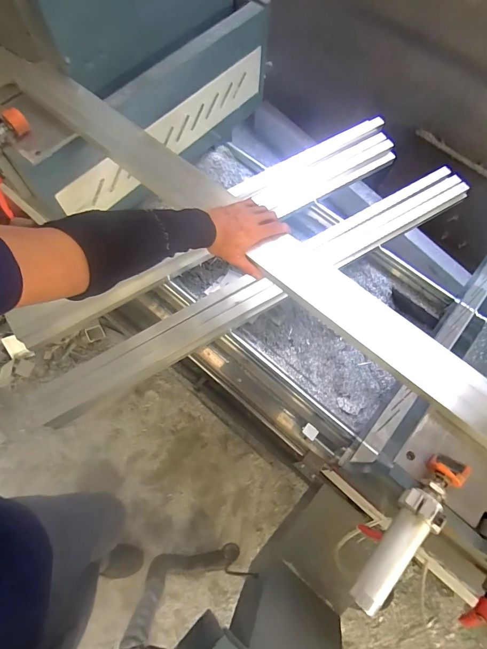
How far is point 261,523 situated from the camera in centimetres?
122.4

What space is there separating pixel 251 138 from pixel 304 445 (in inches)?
64.19

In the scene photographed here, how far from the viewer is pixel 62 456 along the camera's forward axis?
1.254 meters

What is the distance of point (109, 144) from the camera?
617mm

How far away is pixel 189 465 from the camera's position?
127.7cm

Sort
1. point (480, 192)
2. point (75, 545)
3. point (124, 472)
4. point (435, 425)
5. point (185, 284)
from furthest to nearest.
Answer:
point (480, 192) → point (124, 472) → point (185, 284) → point (75, 545) → point (435, 425)

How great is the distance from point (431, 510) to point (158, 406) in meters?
1.077

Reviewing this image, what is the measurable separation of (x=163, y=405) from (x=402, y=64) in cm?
173.1

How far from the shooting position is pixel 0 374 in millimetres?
1293

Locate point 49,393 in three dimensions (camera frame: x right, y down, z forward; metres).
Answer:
(-0.388, 0.137, 0.709)

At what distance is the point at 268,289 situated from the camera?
0.840m

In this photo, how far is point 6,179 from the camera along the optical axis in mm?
677

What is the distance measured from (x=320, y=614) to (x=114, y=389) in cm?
65.0

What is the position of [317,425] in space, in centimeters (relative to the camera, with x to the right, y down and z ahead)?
(16.8, 22.9, 80.8)

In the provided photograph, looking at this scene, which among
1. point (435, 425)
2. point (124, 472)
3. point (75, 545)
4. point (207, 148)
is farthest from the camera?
point (124, 472)

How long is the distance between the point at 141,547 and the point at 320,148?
1.355 meters

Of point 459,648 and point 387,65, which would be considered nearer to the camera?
point 459,648

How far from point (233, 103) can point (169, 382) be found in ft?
3.131

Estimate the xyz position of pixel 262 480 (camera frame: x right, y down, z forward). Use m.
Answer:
(0.070, 0.563, 1.280)

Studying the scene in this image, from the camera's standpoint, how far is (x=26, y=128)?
63.1cm

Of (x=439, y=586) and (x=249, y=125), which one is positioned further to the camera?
(x=249, y=125)

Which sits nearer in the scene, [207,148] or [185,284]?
[185,284]

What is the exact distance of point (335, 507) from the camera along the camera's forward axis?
2.764 feet
